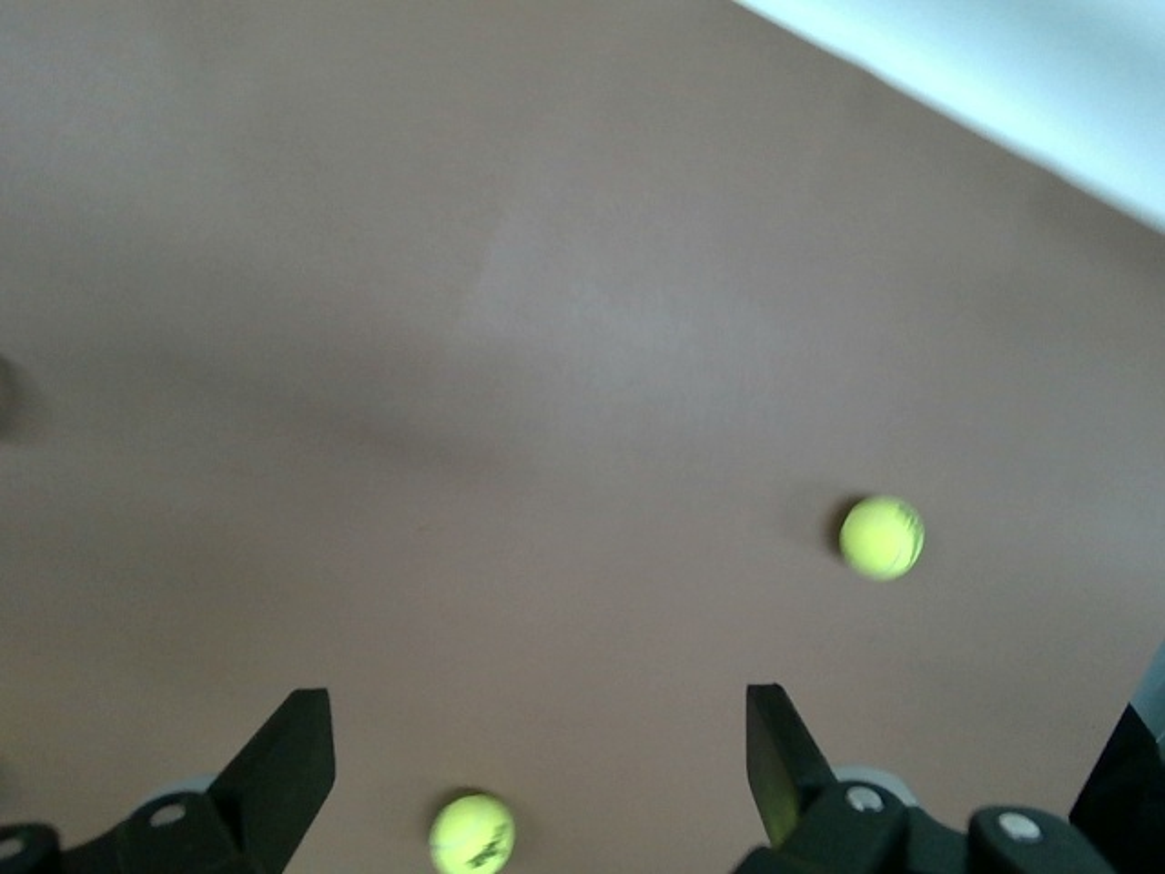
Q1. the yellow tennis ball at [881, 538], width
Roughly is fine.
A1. approximately 64 mm

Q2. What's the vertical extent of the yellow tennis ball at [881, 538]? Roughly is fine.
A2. approximately 56 mm

